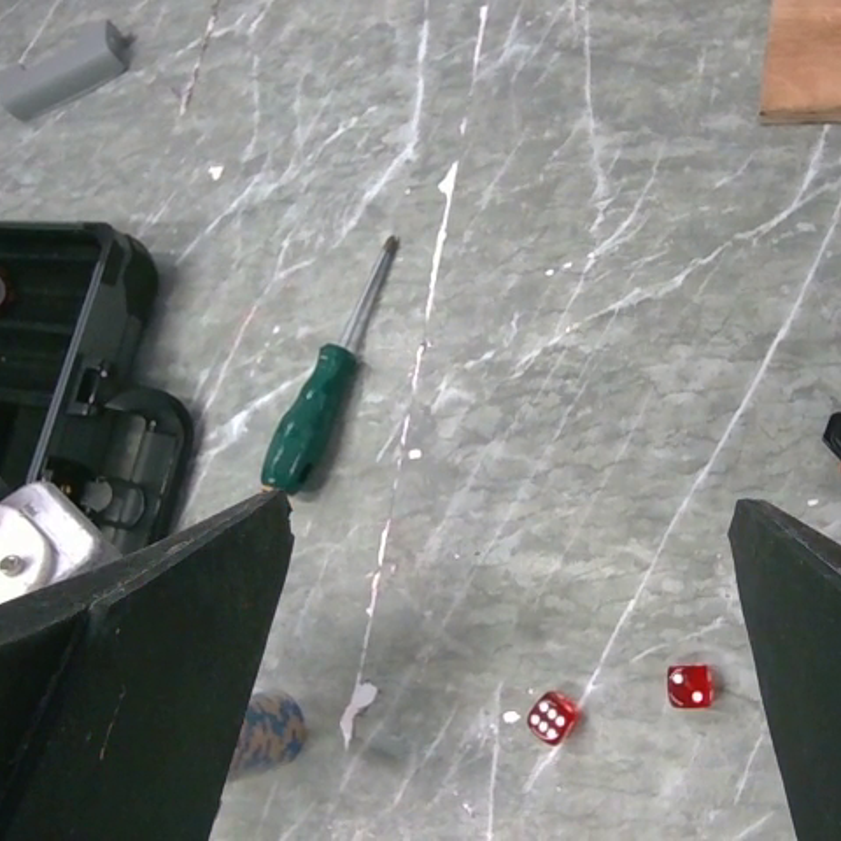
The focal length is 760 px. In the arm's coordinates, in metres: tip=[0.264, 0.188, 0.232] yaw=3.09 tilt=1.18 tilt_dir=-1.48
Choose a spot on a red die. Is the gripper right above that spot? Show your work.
Red die: at (689, 678)
Where the gripper would land: (687, 587)
Gap right in the picture ~ 0.001 m
Gap up in the picture ~ -0.040 m
Picture right, in the arm's axes = (cos(yaw), sin(yaw)) = (cos(3.09), sin(3.09)) = (-0.999, 0.052)
Picture up, in the arm's axes = (-sin(yaw), cos(yaw)) = (-0.052, -0.999)
Move = gap right * picture right + gap up * picture up = 0.001 * (-0.999, 0.052) + (-0.040) * (-0.052, -0.999) = (0.001, 0.040) m
Goal = tip + move = (0.264, 0.188) + (0.001, 0.040) = (0.265, 0.228) m
Length of the move = sqrt(0.001**2 + 0.040**2) = 0.040 m
Lined up (within 0.02 m)? 0.040 >= 0.02, so no
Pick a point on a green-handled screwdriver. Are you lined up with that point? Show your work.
Green-handled screwdriver: at (307, 424)
Where the gripper would land: (687, 587)
Gap right in the picture ~ -0.195 m
Gap up in the picture ~ 0.089 m
Picture right, in the arm's axes = (cos(yaw), sin(yaw)) = (cos(3.09), sin(3.09)) = (-0.999, 0.052)
Picture up, in the arm's axes = (-sin(yaw), cos(yaw)) = (-0.052, -0.999)
Move = gap right * picture right + gap up * picture up = -0.195 * (-0.999, 0.052) + 0.089 * (-0.052, -0.999) = (0.190, -0.099) m
Goal = tip + move = (0.264, 0.188) + (0.190, -0.099) = (0.454, 0.089) m
Length of the move = sqrt(0.190**2 + (-0.099)**2) = 0.214 m
Lined up (within 0.02 m)? 0.214 >= 0.02, so no
